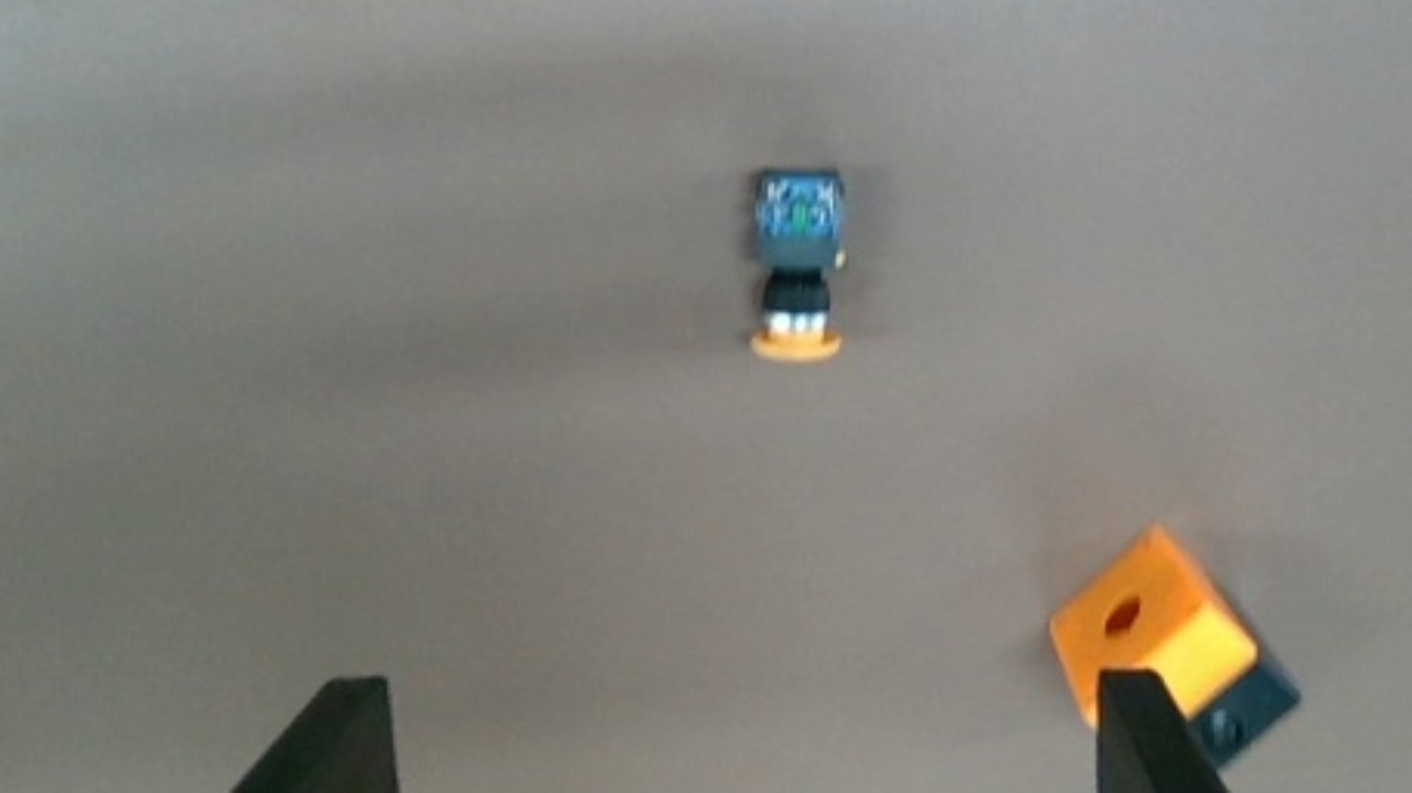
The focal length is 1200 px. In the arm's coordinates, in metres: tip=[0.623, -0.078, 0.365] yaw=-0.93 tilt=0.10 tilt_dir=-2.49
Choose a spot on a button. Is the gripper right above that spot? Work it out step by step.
Button: pixel (797, 261)
Going straight down, the gripper lands at: (790, 224)
Offset right in the image ≈ 0.002 m
Offset up in the image ≈ -0.015 m
Image right, in the arm's axes = (cos(yaw), sin(yaw)) = (cos(-0.93), sin(-0.93)) = (0.598, -0.802)
Image up, in the arm's axes = (-sin(yaw), cos(yaw)) = (0.802, 0.598)
Move = offset right * image right + offset up * image up = 0.002 * (0.598, -0.802) + (-0.015) * (0.802, 0.598) = (-0.011, -0.011) m
Target = tip + move = (0.623, -0.078) + (-0.011, -0.011) = (0.612, -0.089) m
Length of the move = sqrt((-0.011)^2 + (-0.011)^2) = 0.016 m
Lined up (within 0.02 m)? 0.016 < 0.02, so yes
